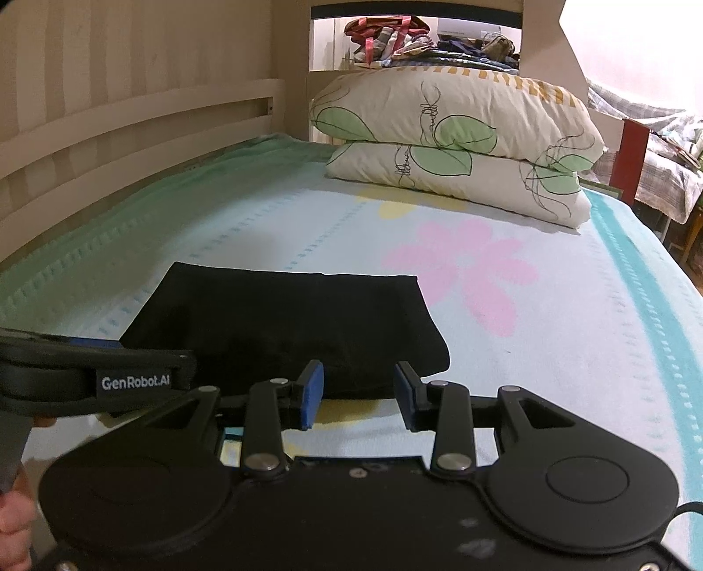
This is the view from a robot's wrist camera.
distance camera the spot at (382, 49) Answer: 1.337 meters
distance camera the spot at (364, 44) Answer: 1.380 meters
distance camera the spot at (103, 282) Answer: 0.389 meters
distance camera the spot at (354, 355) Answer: 0.293 meters
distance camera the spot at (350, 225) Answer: 0.558 meters
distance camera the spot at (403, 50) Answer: 1.287 meters
